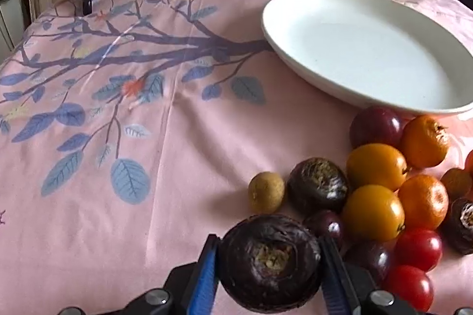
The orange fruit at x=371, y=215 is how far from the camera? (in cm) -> 15.5 centimetres
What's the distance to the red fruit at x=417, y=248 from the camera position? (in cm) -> 15.0 centimetres
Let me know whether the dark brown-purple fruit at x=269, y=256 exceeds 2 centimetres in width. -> yes
